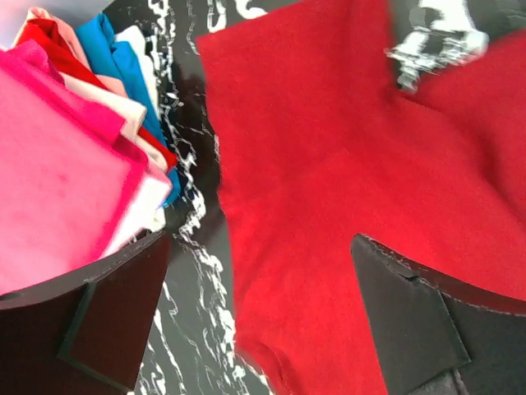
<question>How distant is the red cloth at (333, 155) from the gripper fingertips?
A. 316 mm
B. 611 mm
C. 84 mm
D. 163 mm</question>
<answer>D</answer>
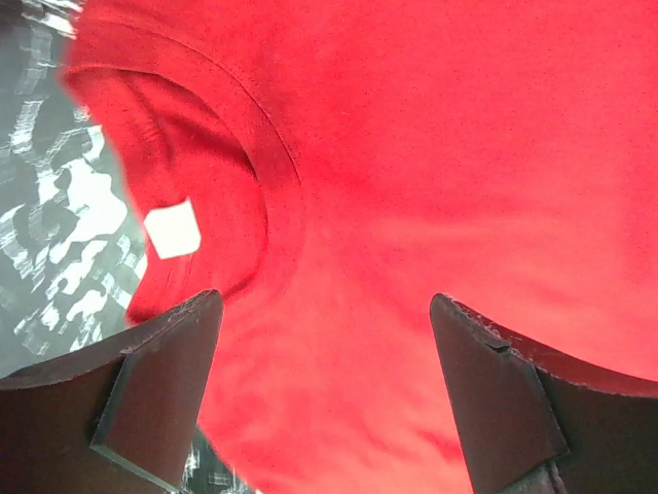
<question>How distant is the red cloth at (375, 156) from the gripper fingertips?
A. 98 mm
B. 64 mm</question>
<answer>A</answer>
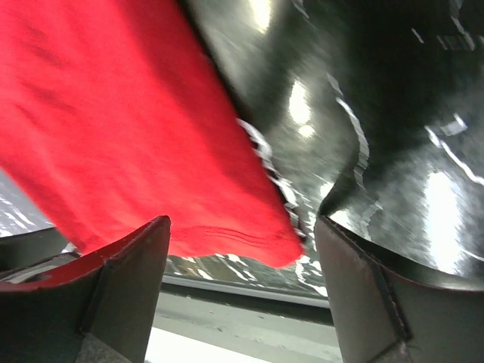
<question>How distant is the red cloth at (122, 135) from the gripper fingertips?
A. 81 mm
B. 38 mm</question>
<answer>A</answer>
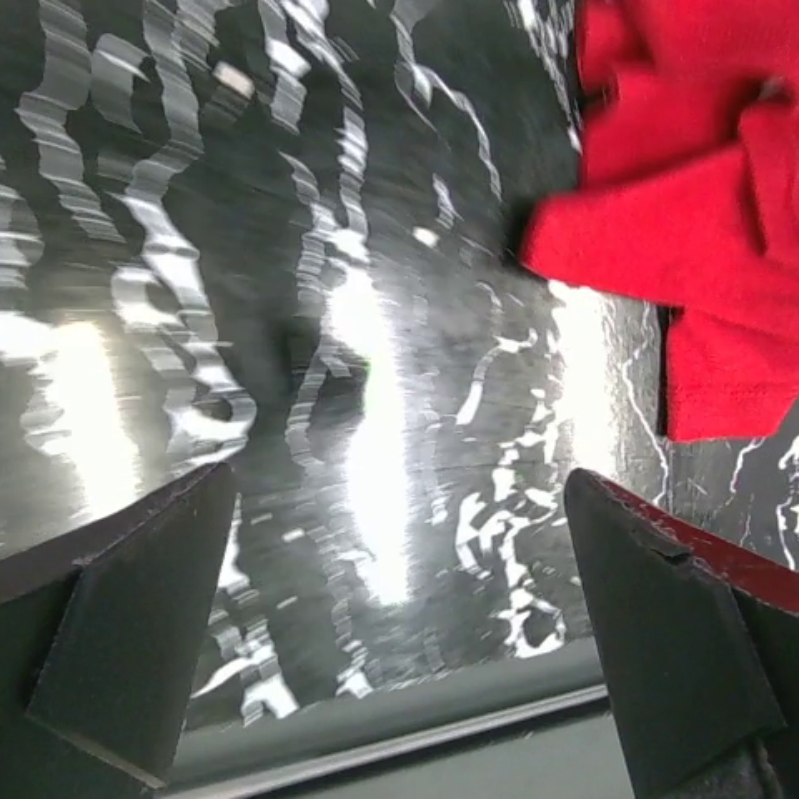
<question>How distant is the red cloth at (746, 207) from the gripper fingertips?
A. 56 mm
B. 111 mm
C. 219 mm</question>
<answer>C</answer>
